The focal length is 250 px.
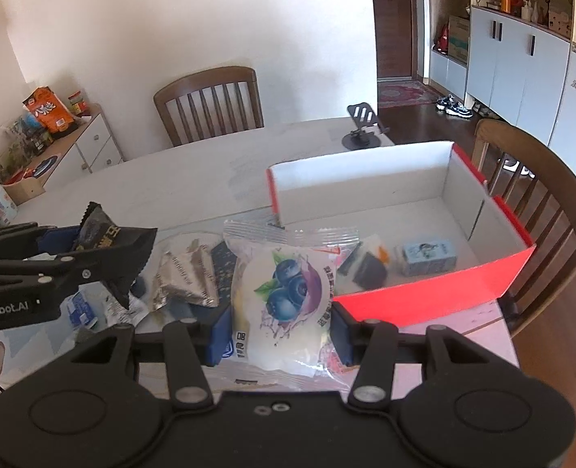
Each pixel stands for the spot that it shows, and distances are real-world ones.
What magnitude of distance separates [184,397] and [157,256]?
0.406 meters

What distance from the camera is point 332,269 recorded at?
13.3cm

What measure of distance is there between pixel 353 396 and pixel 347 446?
0.017 meters

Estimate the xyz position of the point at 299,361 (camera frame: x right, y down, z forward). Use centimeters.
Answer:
(0.6, 6.2, 11.6)

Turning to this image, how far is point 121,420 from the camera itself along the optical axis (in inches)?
1.51

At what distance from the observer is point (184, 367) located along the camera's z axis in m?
0.063

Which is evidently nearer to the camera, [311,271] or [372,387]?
[372,387]

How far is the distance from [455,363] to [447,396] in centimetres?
3.0

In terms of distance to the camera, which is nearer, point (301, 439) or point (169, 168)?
point (301, 439)

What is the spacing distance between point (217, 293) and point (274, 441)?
1.017 ft

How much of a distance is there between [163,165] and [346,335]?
620mm

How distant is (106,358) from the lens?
0.221ft

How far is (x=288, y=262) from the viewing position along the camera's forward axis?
0.430 feet

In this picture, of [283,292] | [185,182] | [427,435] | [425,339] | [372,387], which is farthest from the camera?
[185,182]

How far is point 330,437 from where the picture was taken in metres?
0.041

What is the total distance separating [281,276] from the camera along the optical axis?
0.417ft

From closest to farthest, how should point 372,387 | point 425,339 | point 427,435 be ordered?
1. point 427,435
2. point 372,387
3. point 425,339

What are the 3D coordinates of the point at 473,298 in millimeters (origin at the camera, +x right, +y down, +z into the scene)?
(201, 70, 227)

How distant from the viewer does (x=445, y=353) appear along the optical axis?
6.7 cm

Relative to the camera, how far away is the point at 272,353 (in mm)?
116

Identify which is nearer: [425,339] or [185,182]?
[425,339]

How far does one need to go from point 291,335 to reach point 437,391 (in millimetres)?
77

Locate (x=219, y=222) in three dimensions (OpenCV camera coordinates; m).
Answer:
(-0.112, -0.018, 0.416)
